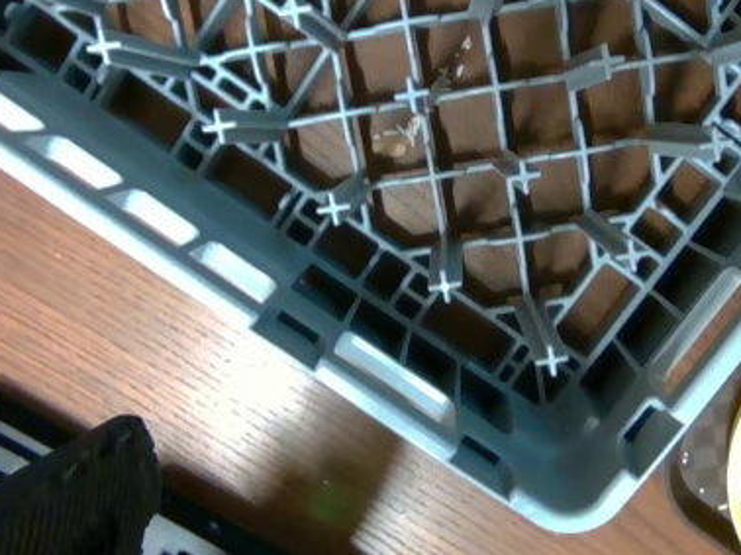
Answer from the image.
How far must you still advance to be level with the grey dish rack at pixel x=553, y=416 (inches)?
7
Does the grey dish rack appear on the left or right relative to the tool tip?
right
